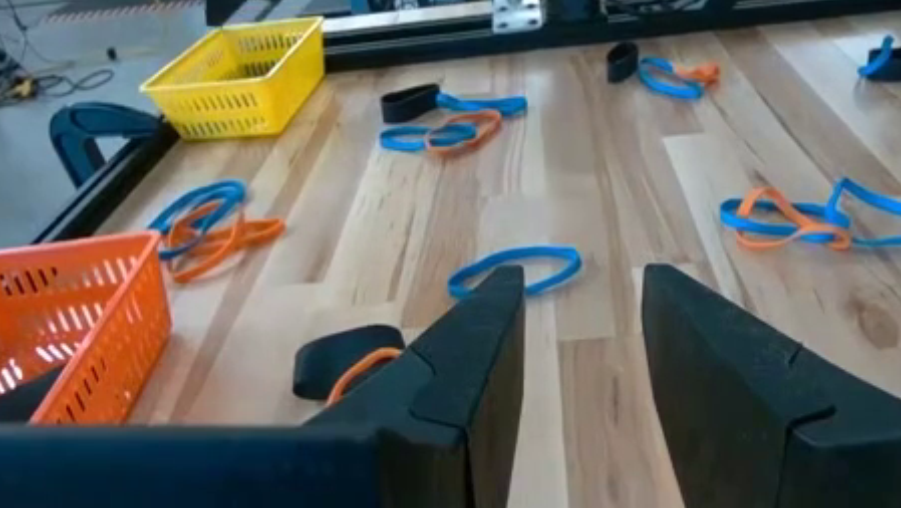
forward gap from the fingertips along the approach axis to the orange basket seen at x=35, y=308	8.2 inches
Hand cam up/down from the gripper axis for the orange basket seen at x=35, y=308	down
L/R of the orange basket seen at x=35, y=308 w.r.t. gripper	left
